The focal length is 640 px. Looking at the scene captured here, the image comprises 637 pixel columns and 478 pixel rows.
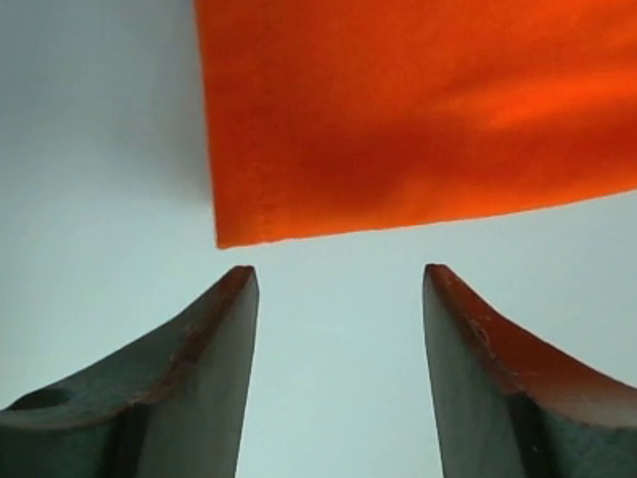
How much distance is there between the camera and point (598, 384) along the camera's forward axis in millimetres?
80

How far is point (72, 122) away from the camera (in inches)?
5.76

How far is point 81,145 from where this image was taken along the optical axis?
5.93 inches

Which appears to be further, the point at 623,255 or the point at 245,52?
the point at 623,255

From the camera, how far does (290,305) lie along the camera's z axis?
0.638 feet

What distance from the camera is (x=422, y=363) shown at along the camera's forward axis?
0.227 m

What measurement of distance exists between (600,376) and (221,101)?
0.100 m

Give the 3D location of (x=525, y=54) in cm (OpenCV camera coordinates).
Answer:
(5.0, -4.5, 14.9)

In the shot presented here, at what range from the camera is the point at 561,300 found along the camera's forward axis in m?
0.220

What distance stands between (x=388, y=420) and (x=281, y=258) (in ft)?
0.320

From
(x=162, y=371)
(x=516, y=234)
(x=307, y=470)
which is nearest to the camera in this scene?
(x=162, y=371)

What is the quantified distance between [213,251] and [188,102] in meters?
0.045

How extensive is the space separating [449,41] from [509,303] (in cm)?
10.4

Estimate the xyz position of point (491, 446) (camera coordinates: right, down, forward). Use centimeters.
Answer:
(2.2, 2.6, 8.2)

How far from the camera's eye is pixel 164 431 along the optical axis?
0.075 metres

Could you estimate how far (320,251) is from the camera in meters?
0.183

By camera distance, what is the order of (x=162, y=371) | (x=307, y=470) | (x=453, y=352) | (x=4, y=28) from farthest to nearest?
(x=307, y=470) → (x=4, y=28) → (x=453, y=352) → (x=162, y=371)

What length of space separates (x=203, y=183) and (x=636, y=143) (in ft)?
0.395

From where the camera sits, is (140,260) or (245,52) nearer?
(245,52)

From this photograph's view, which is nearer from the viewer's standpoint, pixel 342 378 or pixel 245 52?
pixel 245 52

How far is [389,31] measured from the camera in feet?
0.466

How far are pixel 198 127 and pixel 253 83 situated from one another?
1.9cm

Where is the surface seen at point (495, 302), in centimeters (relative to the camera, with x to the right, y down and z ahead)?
(6.0, 2.1, 21.3)
